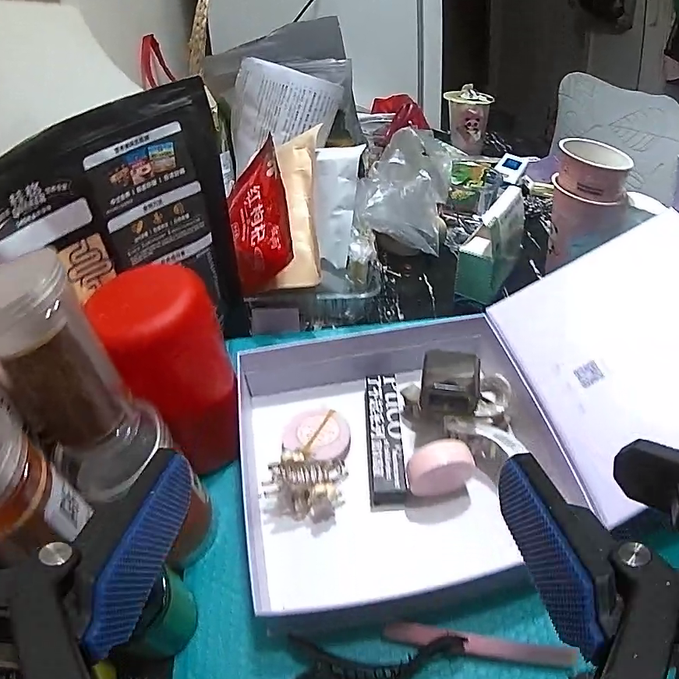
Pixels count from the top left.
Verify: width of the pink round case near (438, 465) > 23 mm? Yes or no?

Yes

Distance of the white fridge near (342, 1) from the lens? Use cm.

In this image, the depth of the white fridge near (342, 1) is roughly 83.3 cm.

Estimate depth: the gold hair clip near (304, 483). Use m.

Along the camera's viewing axis, the gold hair clip near (304, 483) is 0.322 m out.

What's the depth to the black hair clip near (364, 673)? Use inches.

The black hair clip near (364, 673) has a depth from the camera of 9.4 in.

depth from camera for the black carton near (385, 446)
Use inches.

From the viewpoint of this photo, the black carton near (385, 446) is 14.1 in away.

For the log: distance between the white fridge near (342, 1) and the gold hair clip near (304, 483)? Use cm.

The distance separating the white fridge near (342, 1) and the gold hair clip near (304, 483) is roughly 94.0 cm.

